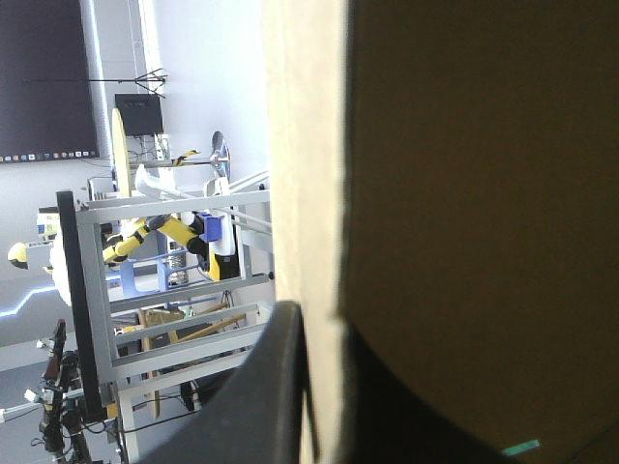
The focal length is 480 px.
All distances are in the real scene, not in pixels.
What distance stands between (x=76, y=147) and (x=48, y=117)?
308 millimetres

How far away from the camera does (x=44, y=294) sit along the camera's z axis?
151.81 inches

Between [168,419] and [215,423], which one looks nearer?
[215,423]

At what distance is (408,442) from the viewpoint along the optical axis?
0.062 m

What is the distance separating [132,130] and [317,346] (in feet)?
14.277

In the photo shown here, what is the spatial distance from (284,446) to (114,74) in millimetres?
4465

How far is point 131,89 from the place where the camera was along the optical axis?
4148 millimetres

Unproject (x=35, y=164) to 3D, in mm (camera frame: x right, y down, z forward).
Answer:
(-2200, -354, 3935)

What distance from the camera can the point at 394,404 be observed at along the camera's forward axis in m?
0.072

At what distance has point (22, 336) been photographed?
12.473ft

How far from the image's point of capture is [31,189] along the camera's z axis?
12.912 feet

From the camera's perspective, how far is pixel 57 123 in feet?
13.015

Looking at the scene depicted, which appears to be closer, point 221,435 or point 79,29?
point 221,435

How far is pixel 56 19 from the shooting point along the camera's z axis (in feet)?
12.675

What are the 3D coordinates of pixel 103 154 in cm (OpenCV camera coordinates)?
(-174.5, -46.6, 414.8)

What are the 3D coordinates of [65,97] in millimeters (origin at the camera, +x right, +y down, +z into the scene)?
(-1974, -915, 3969)

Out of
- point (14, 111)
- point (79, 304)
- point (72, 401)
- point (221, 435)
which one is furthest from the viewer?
point (14, 111)

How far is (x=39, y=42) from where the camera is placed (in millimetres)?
3834

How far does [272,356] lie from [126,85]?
4446 millimetres

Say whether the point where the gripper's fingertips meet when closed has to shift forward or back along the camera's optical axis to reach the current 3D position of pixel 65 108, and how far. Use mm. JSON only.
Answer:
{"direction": "forward", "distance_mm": 3860}

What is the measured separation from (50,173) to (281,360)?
14.576 ft

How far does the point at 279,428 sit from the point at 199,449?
0.011m

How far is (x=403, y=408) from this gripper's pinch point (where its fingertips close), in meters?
0.051

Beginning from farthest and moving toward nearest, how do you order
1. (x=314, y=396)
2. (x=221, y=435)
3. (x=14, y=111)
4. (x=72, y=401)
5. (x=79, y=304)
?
(x=14, y=111), (x=72, y=401), (x=79, y=304), (x=314, y=396), (x=221, y=435)

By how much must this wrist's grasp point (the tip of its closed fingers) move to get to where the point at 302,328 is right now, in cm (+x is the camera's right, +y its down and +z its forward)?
(-0.2, -0.6, -1.8)

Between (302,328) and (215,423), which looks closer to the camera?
(215,423)

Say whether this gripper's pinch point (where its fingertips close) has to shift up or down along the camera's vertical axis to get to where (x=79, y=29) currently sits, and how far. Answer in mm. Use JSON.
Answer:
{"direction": "up", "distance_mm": 1494}
